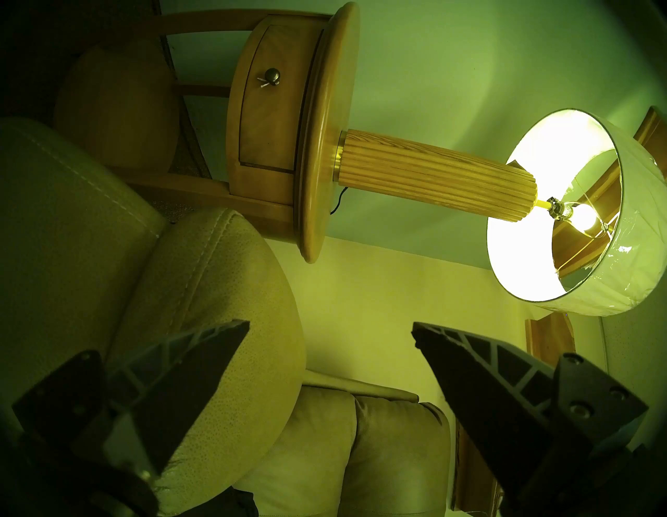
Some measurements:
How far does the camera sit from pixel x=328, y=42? Estimated at 26.6 centimeters.
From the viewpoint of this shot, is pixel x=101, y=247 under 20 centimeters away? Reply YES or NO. YES
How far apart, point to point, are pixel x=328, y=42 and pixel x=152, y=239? My estimate is 29.4 centimeters.
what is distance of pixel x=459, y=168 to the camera Its depth is about 47.9 centimeters.
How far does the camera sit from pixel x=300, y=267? It's about 133.2 centimeters away.
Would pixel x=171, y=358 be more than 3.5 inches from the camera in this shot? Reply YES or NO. NO
